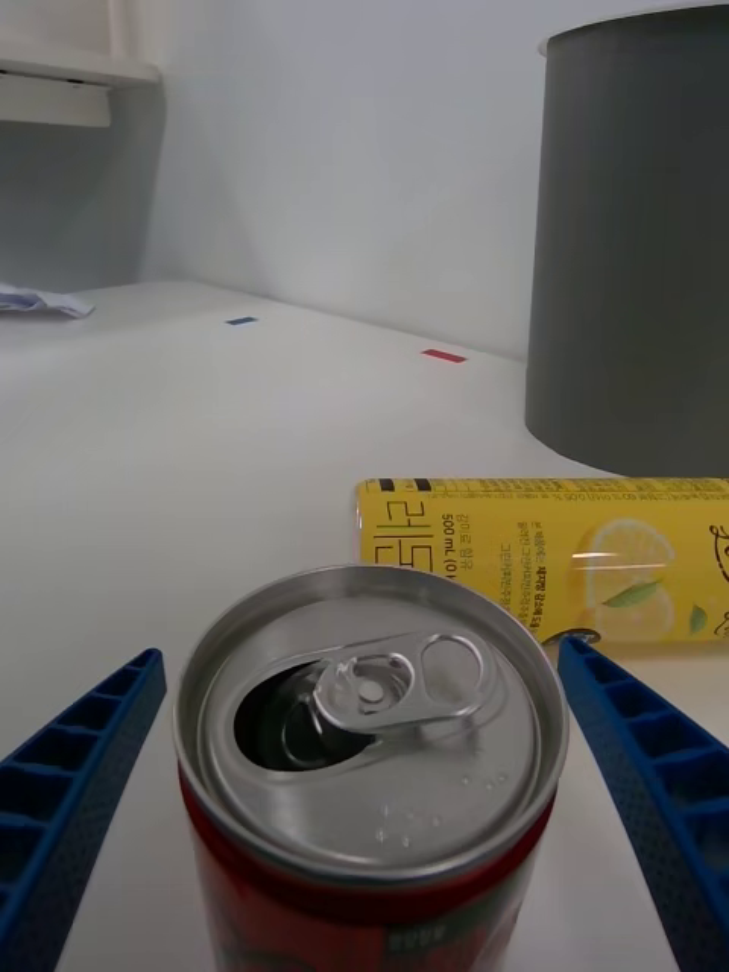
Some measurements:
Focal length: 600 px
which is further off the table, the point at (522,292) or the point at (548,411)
The one that's higher is the point at (522,292).
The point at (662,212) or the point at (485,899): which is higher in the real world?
The one that's higher is the point at (662,212).
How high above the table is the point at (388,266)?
The point at (388,266) is 2.5 in above the table.
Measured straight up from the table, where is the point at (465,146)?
Relative to the table, the height of the point at (465,146) is 7.1 in.
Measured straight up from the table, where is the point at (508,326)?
Relative to the table, the height of the point at (508,326) is 1.1 in.
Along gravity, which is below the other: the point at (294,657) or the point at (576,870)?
Of the point at (294,657) and the point at (576,870), the point at (576,870) is lower.
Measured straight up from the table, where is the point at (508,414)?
Relative to the table, the height of the point at (508,414) is 0.0 in.
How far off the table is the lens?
The camera is 6.7 in above the table.
